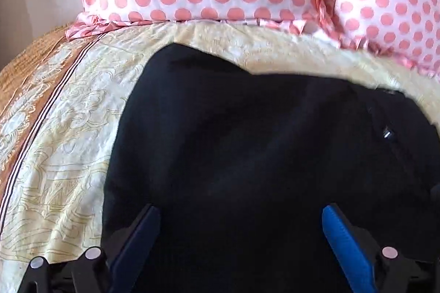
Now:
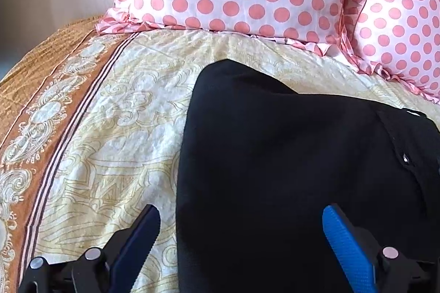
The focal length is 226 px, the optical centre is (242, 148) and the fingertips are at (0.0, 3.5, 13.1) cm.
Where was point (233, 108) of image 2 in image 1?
[171, 93]
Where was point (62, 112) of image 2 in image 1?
[25, 122]
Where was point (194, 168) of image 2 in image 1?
[122, 167]
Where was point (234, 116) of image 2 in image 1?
[171, 101]
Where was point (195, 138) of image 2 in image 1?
[127, 133]
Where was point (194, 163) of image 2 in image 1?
[122, 161]
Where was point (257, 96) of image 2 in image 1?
[197, 78]
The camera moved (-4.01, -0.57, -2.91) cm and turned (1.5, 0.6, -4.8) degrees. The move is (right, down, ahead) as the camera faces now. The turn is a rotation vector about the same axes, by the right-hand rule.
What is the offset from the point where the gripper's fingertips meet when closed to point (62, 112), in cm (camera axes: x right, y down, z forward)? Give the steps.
In image 1: (25, 122)
Lens distortion: too large to triangulate
Depth ≈ 18.8 cm
Right of the camera ≈ -20.0 cm
Down from the camera ≈ -3.9 cm
Offset = (right, down, depth) − fingertips = (-20.0, -3.9, 18.8) − (0.0, 3.5, 13.1) = (-20.0, -7.4, 5.7) cm
Between the fingers? no
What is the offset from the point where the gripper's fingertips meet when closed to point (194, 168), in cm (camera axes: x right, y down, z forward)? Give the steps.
In image 1: (122, 167)
Lens distortion: too large to triangulate
Depth ≈ 14.2 cm
Right of the camera = (x − centre x) × depth / focal length = (194 − 242) × 14.2 / 226 = -3.0 cm
Down from the camera = (y − centre y) × depth / focal length = (168 − 148) × 14.2 / 226 = 1.3 cm
Offset = (right, down, depth) − fingertips = (-3.0, 1.3, 14.2) − (0.0, 3.5, 13.1) = (-3.0, -2.2, 1.1) cm
Between the fingers? no
